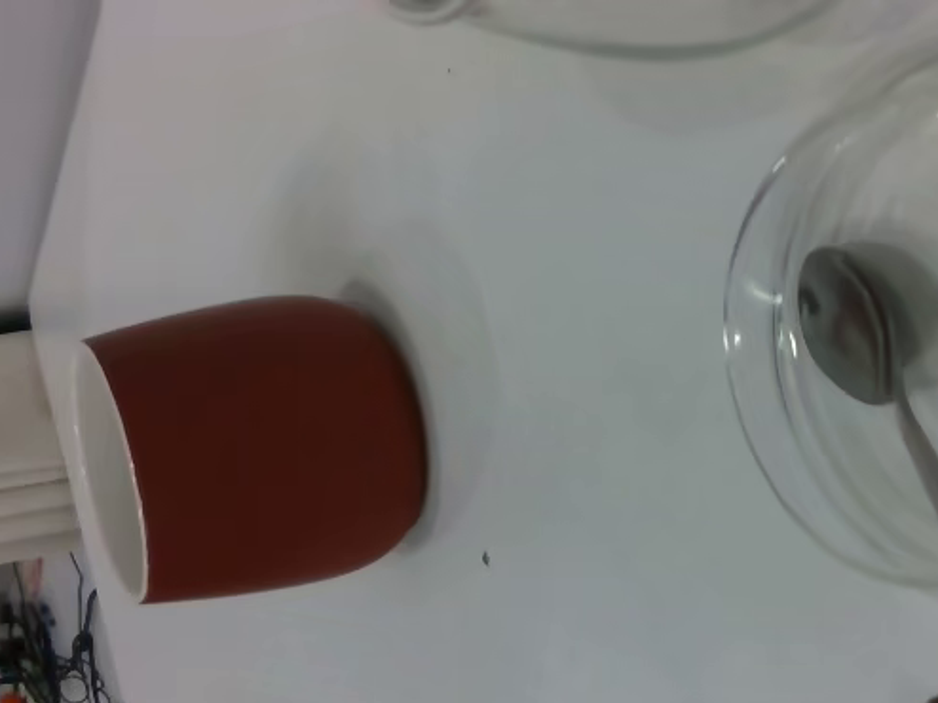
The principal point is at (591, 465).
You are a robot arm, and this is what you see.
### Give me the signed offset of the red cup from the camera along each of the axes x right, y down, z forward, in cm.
(-9.6, -1.1, 33.0)

